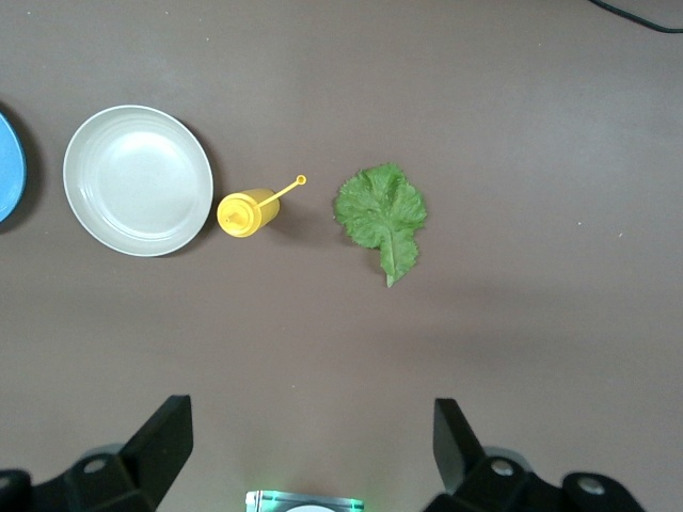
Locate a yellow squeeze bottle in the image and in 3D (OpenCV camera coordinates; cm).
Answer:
[248,211], at (-10.0, -4.8, 43.0)

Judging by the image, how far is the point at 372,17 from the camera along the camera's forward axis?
20.76 inches

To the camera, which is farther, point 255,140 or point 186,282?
point 186,282

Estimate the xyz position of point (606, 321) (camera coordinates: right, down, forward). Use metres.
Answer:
(0.397, 0.097, 0.620)

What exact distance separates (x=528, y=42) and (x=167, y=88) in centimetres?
48.0

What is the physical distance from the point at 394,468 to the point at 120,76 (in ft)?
2.327

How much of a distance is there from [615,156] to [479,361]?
0.350m

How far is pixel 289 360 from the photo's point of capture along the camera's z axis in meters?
0.629

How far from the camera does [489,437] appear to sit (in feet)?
2.169

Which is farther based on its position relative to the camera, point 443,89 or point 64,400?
point 64,400

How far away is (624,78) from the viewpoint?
0.547m

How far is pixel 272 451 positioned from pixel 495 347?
1.281 feet

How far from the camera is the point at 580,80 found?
54.7cm

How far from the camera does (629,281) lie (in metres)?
0.607

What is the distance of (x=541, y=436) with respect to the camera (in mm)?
662

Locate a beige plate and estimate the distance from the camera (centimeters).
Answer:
[137, 179], 56.3 centimeters

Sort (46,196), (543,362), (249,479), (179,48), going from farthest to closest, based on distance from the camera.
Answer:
1. (249,479)
2. (543,362)
3. (46,196)
4. (179,48)

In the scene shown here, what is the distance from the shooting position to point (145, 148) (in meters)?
0.554

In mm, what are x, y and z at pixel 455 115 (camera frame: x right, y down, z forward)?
(149, -192, 555)

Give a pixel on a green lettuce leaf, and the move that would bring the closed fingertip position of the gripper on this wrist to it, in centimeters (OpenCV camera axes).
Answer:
[383, 213], offset (6.5, -12.0, 40.6)
